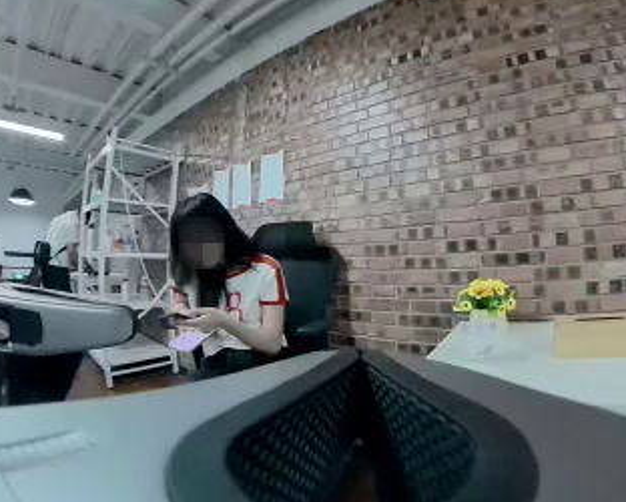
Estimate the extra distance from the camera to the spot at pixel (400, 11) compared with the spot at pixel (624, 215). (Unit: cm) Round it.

It's 49 centimetres farther away.

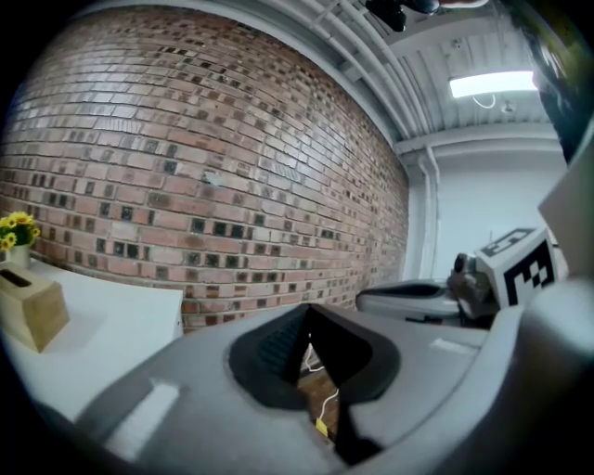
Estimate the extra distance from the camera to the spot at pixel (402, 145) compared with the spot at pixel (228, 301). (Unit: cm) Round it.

It's 93 centimetres farther away.

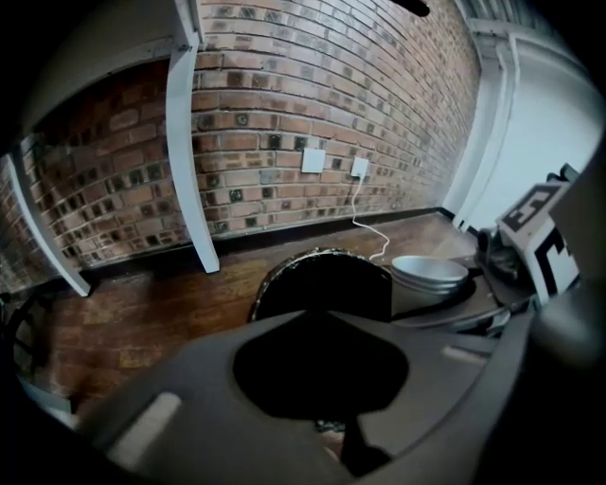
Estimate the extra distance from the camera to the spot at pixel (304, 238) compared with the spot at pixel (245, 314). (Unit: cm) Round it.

It's 31 centimetres farther away.

